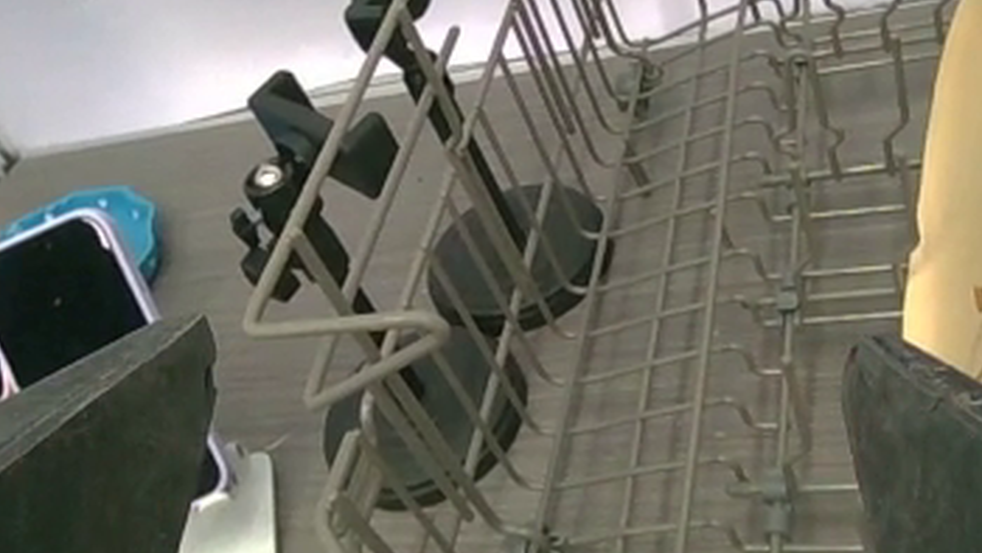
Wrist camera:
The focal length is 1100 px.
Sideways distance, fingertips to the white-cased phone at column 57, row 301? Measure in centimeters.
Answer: 22.1 centimeters left
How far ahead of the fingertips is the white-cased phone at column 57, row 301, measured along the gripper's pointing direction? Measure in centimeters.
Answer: 21.4 centimeters
